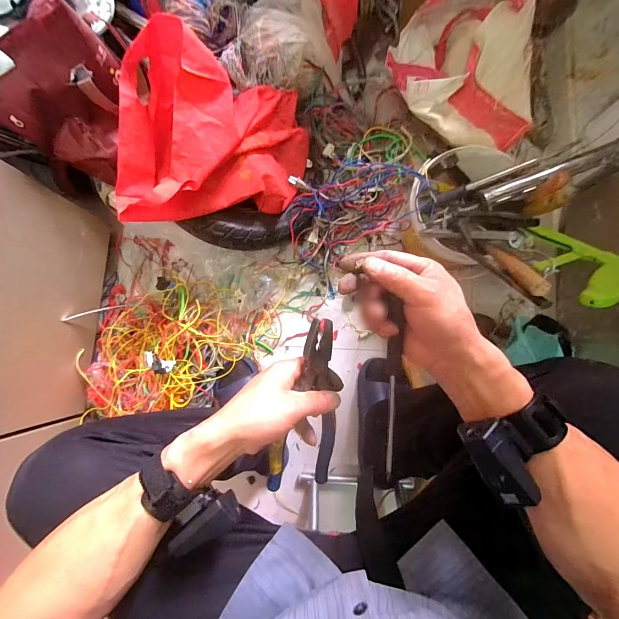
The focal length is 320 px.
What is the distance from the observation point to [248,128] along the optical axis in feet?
1.87

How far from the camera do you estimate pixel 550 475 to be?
266 millimetres

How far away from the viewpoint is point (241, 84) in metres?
0.66

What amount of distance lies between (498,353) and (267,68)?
724 mm

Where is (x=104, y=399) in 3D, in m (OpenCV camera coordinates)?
(-0.462, 0.202, 0.680)

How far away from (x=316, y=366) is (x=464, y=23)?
33.55 inches

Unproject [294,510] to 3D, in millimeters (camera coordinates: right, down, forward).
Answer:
(-37, 462, 712)

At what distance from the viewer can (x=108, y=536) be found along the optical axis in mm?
262

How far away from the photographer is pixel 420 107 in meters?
0.66

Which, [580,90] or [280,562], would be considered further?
[580,90]

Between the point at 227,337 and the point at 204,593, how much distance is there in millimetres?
490

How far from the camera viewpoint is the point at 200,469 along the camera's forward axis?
0.29 metres

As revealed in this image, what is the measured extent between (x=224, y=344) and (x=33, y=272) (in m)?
0.40

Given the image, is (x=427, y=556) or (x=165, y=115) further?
(x=165, y=115)

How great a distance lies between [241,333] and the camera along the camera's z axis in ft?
2.46

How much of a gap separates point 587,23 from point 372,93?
1.641 ft

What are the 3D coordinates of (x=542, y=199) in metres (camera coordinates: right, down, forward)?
(0.419, -0.199, 0.599)

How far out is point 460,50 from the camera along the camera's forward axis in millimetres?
740

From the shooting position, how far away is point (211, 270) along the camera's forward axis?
0.75m

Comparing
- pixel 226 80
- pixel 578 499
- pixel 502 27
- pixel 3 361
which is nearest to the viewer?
pixel 578 499

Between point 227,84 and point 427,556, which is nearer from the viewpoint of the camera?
point 427,556

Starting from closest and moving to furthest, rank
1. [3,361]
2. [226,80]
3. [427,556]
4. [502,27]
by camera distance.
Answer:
[427,556]
[226,80]
[3,361]
[502,27]

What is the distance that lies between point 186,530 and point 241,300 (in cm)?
52.7
